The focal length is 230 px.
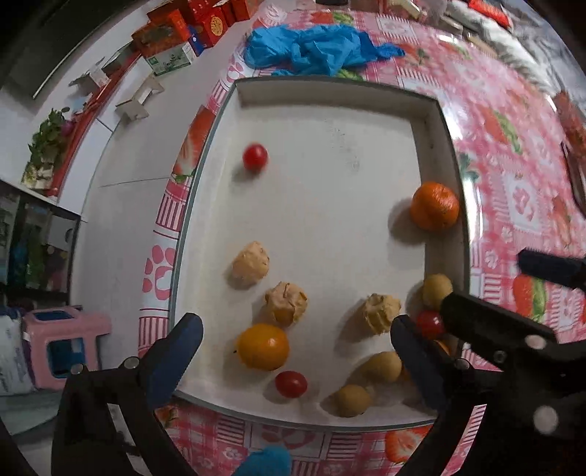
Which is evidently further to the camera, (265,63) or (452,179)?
(265,63)

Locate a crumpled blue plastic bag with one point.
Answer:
(314, 48)

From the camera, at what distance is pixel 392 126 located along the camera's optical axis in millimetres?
189

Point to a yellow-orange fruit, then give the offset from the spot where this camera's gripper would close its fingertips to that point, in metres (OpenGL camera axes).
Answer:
(263,346), offset (-0.021, -0.027, -0.005)

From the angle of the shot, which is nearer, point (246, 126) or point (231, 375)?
point (231, 375)

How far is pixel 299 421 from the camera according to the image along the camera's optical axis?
0.13 metres

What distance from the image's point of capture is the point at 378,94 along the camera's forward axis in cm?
17.6

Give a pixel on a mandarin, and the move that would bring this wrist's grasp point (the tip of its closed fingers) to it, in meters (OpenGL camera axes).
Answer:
[434,205], offset (0.101, 0.067, -0.009)

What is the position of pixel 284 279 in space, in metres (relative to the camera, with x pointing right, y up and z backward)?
(-0.009, -0.022, -0.171)

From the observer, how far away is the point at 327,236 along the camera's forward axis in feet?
0.57

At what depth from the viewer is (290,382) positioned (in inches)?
5.58

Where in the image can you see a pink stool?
(62,344)

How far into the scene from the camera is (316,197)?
181 mm

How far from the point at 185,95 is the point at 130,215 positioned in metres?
0.79

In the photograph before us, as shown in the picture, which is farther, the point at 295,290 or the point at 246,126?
the point at 246,126

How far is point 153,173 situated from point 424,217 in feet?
3.70

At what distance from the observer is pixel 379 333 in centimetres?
14.0

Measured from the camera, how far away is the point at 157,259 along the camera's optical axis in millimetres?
157

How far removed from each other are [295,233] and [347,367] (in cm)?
11.2

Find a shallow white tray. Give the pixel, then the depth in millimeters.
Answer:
(329, 85), 178 millimeters

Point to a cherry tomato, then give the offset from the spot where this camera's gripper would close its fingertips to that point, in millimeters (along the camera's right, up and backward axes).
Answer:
(255,157), offset (-33, 112, -45)

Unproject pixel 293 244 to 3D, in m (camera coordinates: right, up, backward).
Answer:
(-0.002, 0.005, -0.176)

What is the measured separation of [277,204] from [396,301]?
4.70 inches
